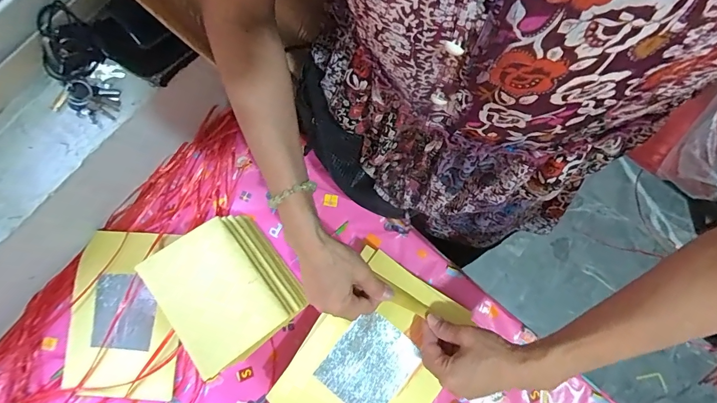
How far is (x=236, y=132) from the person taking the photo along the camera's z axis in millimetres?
608

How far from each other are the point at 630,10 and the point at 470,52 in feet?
0.271

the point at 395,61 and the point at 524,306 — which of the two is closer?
the point at 395,61

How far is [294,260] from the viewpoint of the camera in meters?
0.585

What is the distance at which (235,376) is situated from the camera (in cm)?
55.6

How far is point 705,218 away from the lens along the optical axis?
120.8 cm

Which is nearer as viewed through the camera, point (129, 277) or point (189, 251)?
point (189, 251)

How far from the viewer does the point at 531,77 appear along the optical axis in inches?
7.90

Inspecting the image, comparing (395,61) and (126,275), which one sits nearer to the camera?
(395,61)

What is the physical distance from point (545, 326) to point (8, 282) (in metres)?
1.326

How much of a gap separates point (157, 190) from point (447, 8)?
1.807 feet

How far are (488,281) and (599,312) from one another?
100.4 cm

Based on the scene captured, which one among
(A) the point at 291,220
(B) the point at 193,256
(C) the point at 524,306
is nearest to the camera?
(A) the point at 291,220

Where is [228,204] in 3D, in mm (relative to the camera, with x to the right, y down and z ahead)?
(-200, 4, 602)

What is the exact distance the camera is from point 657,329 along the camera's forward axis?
295mm

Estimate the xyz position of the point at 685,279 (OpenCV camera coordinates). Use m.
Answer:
(0.255, 0.061, 0.285)

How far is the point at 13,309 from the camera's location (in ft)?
1.944

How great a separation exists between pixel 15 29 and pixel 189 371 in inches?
18.85

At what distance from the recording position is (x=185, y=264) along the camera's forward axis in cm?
48.0

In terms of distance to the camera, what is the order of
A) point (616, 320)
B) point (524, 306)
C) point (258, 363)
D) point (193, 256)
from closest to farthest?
point (616, 320) < point (193, 256) < point (258, 363) < point (524, 306)

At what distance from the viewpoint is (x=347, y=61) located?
356 millimetres

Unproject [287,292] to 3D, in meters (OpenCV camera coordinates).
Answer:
(-0.095, 0.123, 0.516)

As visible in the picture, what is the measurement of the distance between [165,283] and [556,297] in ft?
3.944
